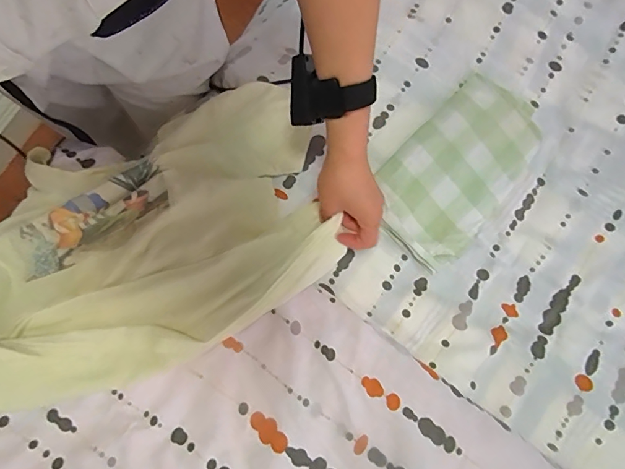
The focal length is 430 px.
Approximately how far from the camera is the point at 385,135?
0.59 meters

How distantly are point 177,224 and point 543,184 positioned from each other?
1.559ft

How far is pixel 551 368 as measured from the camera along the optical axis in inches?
21.63

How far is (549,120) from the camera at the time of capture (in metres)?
0.61

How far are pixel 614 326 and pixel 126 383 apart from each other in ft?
1.93

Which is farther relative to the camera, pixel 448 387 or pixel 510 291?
pixel 510 291

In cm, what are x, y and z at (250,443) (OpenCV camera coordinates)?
(-6.7, 22.0, 46.6)

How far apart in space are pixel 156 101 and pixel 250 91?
0.438 feet

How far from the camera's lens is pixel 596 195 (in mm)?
593

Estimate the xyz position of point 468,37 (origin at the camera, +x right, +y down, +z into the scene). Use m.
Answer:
(0.221, -0.283, 0.621)

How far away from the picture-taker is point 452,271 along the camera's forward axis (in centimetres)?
56.7

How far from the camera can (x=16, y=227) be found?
482mm

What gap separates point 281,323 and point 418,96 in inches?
14.20

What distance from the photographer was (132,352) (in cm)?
47.0

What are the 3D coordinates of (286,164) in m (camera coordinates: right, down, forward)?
(-0.035, -0.091, 0.551)

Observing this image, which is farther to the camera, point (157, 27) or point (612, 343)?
point (612, 343)

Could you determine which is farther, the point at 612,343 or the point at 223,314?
the point at 612,343

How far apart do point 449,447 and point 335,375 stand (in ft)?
0.42

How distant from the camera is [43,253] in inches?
19.54

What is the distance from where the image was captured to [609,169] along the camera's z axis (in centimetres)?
59.8

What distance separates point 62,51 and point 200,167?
0.20 m
